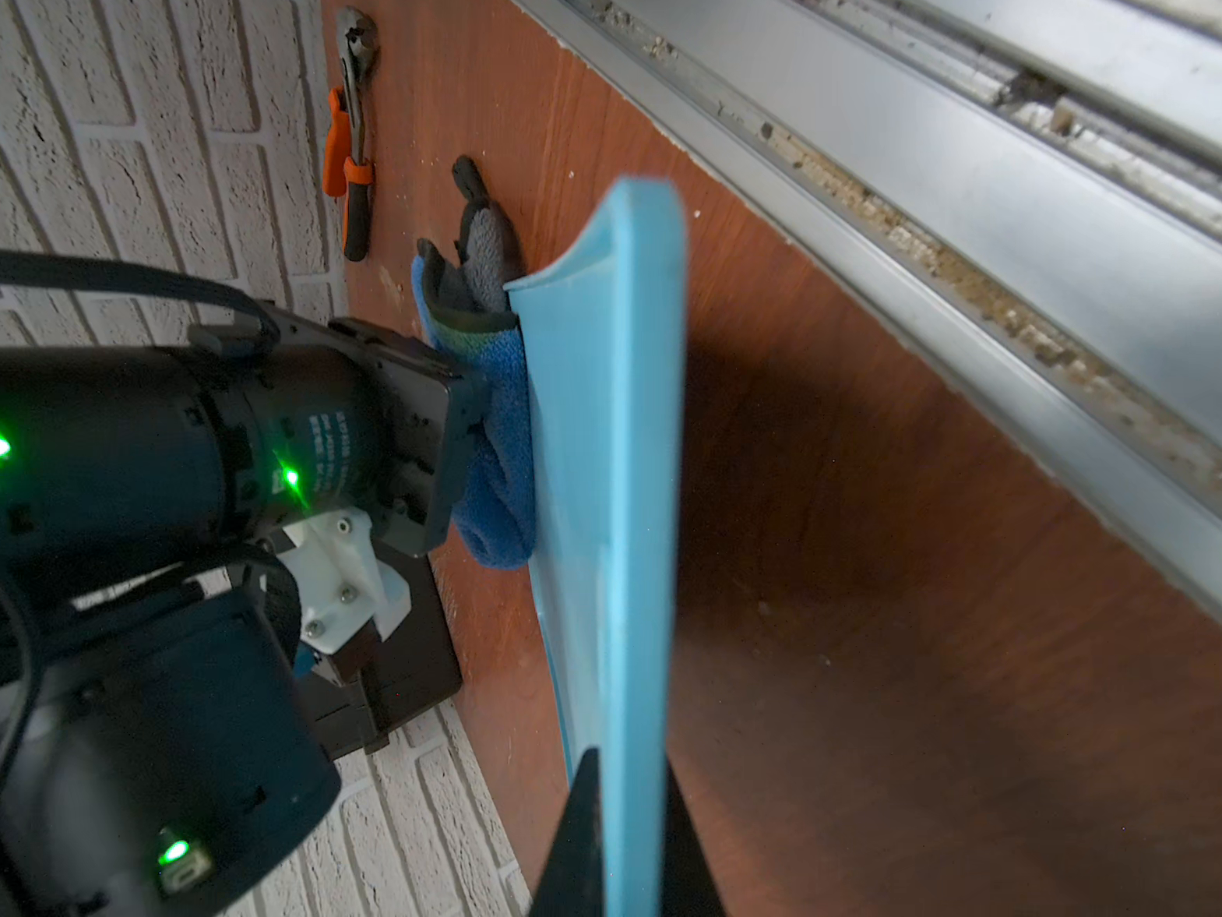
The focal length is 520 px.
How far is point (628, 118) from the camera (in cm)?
18.3
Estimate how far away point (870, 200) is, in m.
0.13
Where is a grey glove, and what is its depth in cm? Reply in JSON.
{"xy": [484, 234], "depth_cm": 26.2}
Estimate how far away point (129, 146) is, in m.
0.47
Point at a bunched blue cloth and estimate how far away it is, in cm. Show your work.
Location: (499, 485)
Opposite edges: (463, 155), (482, 565)
Size in the image = sqrt((482 - 463)**2 + (565 - 155)**2) = 410 px
Physical size ~ 20.6 cm
Distance from the camera = focal length * physical size / size in the image = 520 * 20.6 / 410 = 26.1 cm
